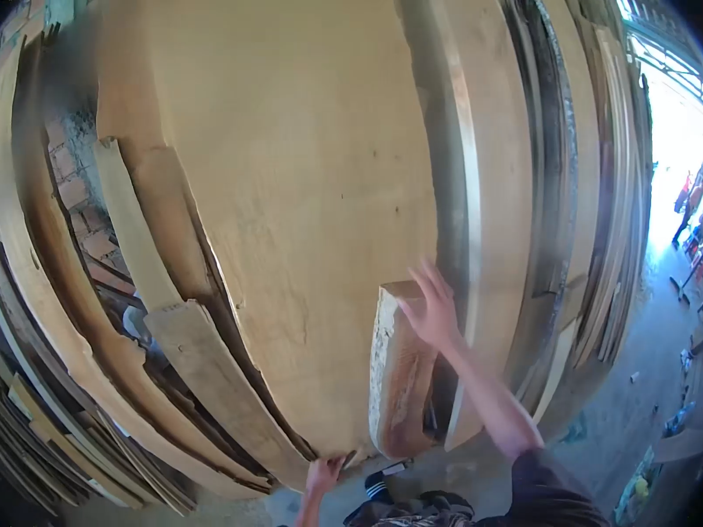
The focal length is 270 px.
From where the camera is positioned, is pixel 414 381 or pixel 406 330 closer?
pixel 406 330

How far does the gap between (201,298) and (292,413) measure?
0.450 m

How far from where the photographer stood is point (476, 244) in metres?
0.609

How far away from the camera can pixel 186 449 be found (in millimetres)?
710

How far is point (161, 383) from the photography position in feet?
2.079

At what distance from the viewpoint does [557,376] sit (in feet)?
3.197

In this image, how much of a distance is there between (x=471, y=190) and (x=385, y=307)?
33.3 centimetres

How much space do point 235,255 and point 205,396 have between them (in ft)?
1.507

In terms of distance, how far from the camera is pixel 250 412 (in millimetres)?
692

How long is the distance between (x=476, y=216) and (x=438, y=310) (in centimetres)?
26.5

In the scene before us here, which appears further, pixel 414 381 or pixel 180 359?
pixel 414 381

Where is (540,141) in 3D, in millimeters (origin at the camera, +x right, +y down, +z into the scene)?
(582, -375, 621)

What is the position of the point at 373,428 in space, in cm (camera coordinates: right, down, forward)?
(8.6, 60.5, 86.0)

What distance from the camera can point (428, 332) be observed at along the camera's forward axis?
47.4 cm

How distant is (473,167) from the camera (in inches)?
20.86

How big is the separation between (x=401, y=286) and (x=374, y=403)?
421mm

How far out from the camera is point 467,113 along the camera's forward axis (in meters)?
0.470

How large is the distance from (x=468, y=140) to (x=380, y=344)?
51.3 centimetres

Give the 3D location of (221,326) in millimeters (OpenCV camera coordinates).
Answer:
(-335, 161, 629)

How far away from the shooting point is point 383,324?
619 mm
